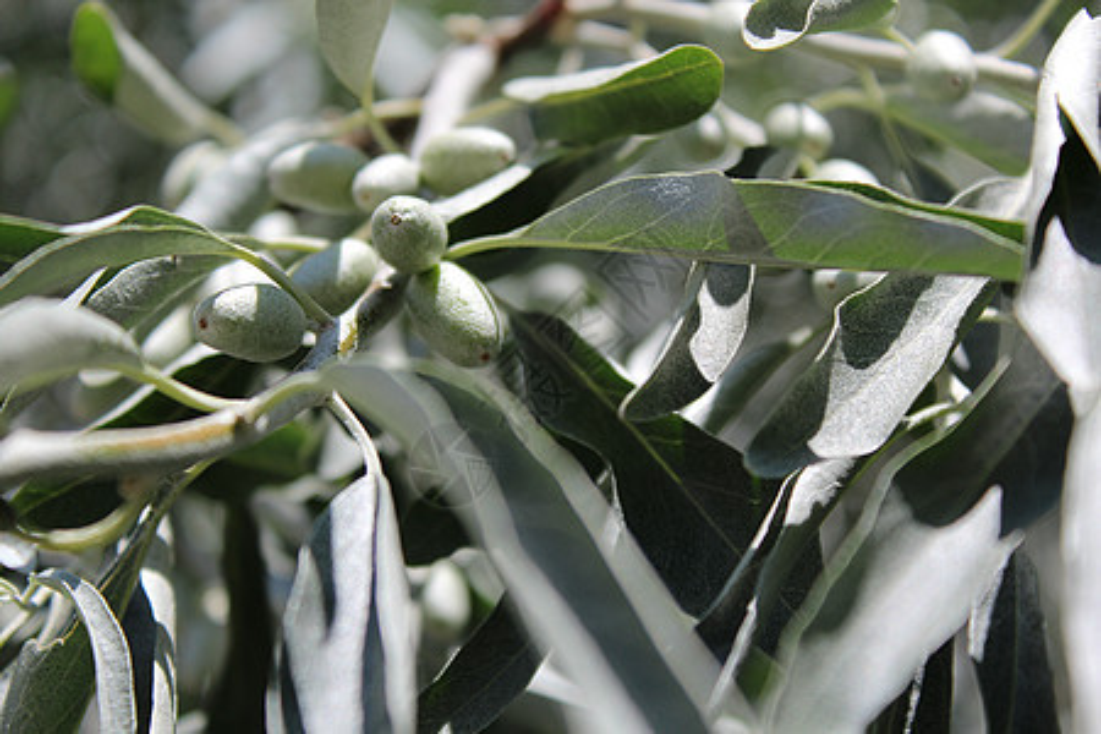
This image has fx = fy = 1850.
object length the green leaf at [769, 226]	59 mm
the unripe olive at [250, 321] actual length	12 mm
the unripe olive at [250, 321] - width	8 mm
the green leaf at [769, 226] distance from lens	193 mm
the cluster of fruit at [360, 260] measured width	30 mm
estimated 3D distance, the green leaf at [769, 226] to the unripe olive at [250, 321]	57 mm
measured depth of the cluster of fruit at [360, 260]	220 mm
